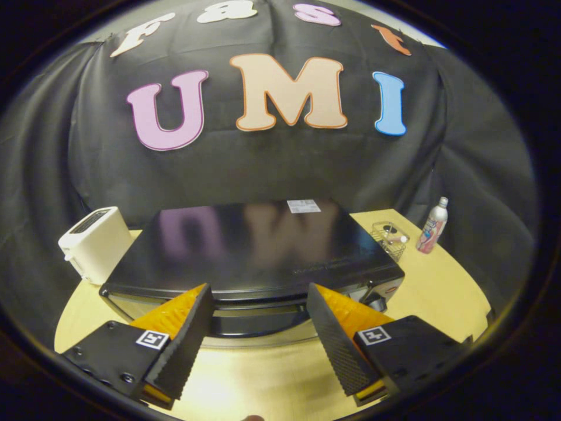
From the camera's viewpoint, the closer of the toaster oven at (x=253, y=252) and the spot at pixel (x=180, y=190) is the toaster oven at (x=253, y=252).
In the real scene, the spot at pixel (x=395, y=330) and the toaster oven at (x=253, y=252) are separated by 18.3 centimetres, point to point.
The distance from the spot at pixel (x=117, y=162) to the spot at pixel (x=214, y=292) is 71.4 centimetres.
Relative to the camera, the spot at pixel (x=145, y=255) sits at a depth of 20.3 centimetres.
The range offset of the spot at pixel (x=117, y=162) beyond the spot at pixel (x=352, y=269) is 31.3 centimetres.
